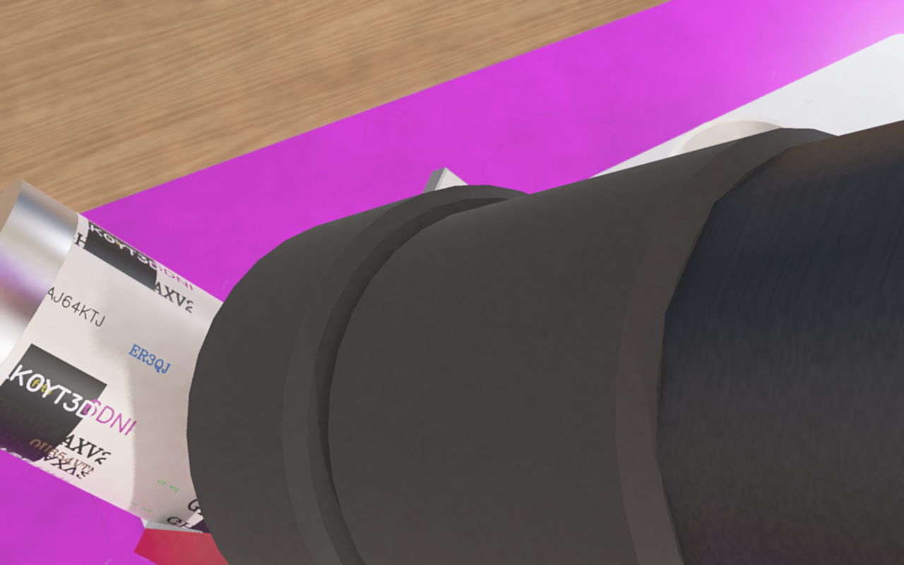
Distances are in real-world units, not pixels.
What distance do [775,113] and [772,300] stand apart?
22.71 inches

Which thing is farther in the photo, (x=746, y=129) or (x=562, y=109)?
(x=562, y=109)

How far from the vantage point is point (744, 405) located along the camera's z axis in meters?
0.11

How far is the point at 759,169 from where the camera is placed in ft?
0.42

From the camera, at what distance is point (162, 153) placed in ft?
5.53

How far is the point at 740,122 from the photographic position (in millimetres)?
546

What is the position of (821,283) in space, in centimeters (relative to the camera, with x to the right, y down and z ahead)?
(3.4, 0.0, 10.3)

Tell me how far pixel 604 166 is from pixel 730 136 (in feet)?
0.32

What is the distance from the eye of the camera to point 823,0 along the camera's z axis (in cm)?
69.5

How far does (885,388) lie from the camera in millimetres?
95

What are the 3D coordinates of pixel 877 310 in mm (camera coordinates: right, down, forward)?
(37, 2, 97)

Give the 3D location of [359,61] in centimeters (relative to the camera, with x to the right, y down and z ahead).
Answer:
(-14.7, -35.2, 177.1)

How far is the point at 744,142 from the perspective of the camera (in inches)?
5.23

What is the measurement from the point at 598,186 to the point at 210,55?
1.72 meters

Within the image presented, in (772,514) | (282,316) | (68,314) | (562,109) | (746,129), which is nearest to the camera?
(772,514)

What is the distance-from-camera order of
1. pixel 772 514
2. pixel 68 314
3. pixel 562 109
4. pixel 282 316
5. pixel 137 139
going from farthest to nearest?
pixel 137 139 → pixel 562 109 → pixel 68 314 → pixel 282 316 → pixel 772 514

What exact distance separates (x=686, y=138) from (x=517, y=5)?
1342 mm

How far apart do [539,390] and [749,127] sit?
1.483 ft

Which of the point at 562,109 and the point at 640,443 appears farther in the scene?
the point at 562,109

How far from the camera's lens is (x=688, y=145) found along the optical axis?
54.3cm

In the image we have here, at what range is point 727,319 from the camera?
0.364ft

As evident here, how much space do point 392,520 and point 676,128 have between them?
0.53 metres
